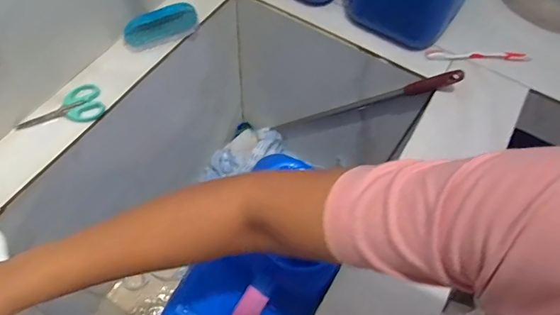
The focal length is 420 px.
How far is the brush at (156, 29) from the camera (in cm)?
69.3
